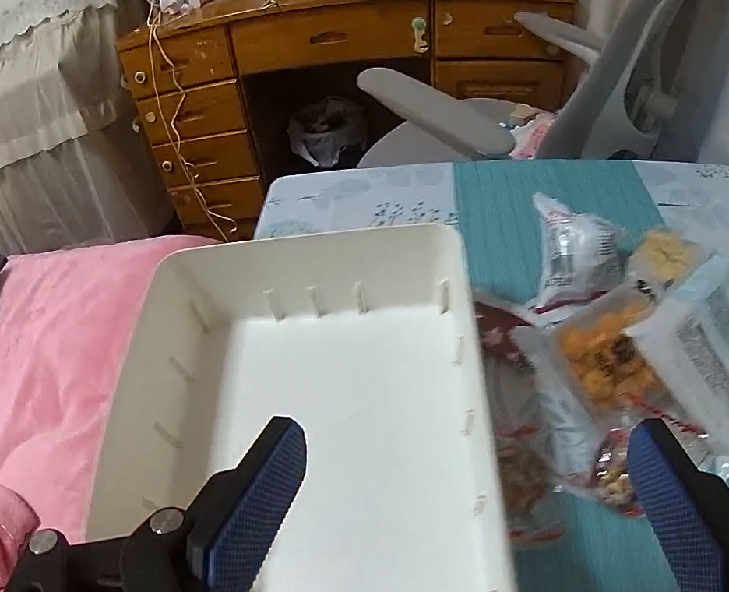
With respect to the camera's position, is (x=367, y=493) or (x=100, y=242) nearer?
(x=367, y=493)

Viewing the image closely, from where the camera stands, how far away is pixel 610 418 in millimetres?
282

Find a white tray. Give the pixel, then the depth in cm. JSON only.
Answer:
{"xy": [387, 269], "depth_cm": 37.5}

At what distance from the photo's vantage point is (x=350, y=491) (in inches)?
12.21

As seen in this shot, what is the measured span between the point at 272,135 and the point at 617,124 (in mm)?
1057

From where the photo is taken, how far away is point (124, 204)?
4.236ft

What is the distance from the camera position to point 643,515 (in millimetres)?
258

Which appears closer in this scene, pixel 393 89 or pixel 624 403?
pixel 624 403

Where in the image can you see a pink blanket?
(36, 332)

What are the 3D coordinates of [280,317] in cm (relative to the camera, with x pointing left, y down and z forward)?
(7.3, 1.8, 41.5)

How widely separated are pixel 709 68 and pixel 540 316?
1.596 feet

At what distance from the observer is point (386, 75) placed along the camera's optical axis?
592mm

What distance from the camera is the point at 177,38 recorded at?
39.73 inches

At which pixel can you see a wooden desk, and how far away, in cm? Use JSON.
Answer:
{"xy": [340, 36], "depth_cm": 101.1}

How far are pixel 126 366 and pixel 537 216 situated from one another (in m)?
0.40

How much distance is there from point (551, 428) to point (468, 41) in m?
0.97

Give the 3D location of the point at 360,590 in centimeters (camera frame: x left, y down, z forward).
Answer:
(1.1, 18.5, 26.3)

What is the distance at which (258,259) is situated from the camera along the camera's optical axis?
373mm

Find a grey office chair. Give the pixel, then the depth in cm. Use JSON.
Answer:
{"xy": [621, 98], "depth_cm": 49.7}

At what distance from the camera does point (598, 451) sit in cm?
27.9

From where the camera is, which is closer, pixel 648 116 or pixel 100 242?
pixel 648 116
